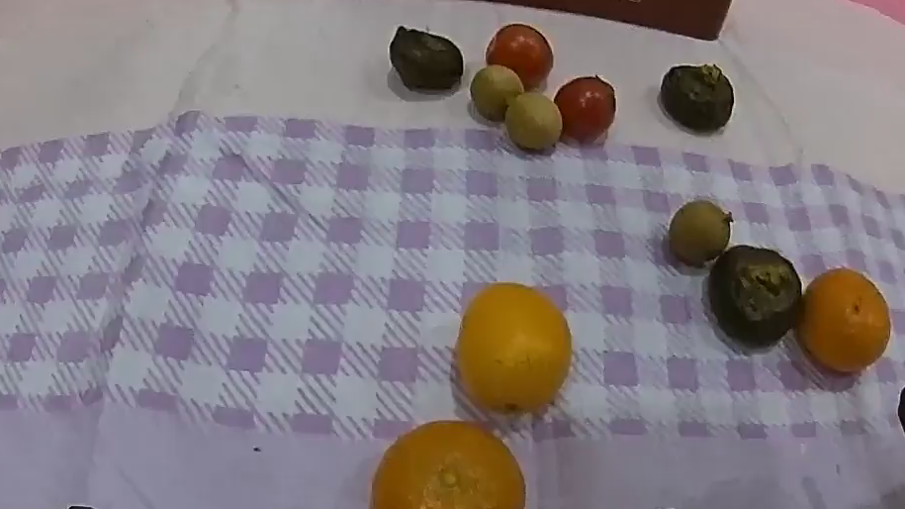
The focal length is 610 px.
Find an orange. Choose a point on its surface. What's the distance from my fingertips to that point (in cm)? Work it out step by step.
Where the fingertips would meet: pixel (370, 491), depth ≈ 13.1 cm
Orange: pixel (447, 487), depth ≈ 14.6 cm
Ahead = object depth - fingertip depth = 14.6 - 13.1 = 1.5 cm
Right of the fingertips ≈ 1.9 cm
Down from the fingertips ≈ 0.3 cm
Total distance = sqrt(ahead^2 + right^2 + down^2) = sqrt(1.5^2 + 1.9^2 + 0.3^2) = 2.4 cm
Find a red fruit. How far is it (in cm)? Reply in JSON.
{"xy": [524, 50], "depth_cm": 24.2}
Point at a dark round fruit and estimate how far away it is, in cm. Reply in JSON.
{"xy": [755, 291], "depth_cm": 18.3}
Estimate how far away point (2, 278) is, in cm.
22.2
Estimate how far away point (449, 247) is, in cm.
21.8
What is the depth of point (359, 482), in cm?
17.9
